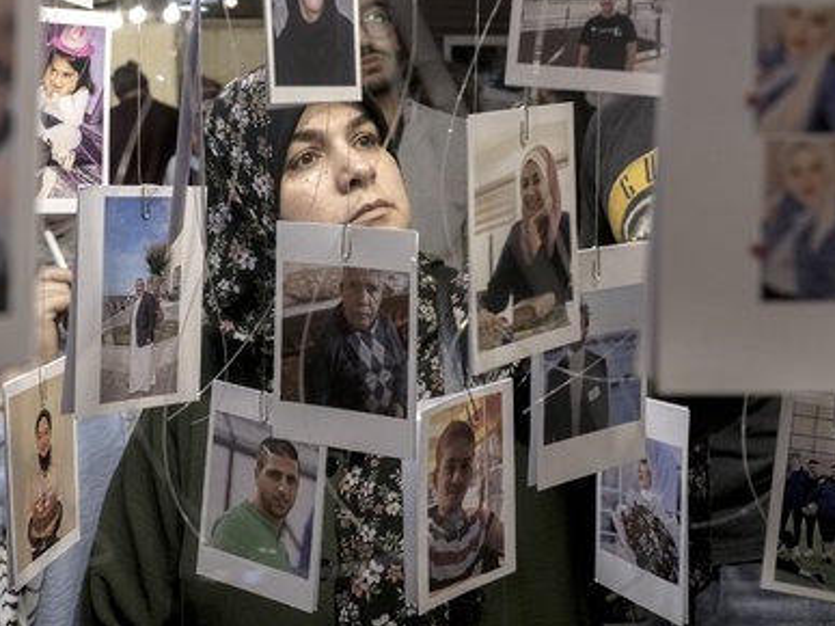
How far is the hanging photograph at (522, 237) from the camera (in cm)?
116.7
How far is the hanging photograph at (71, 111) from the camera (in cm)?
137.2
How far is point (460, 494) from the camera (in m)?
1.254
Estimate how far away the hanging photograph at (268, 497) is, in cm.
125.3
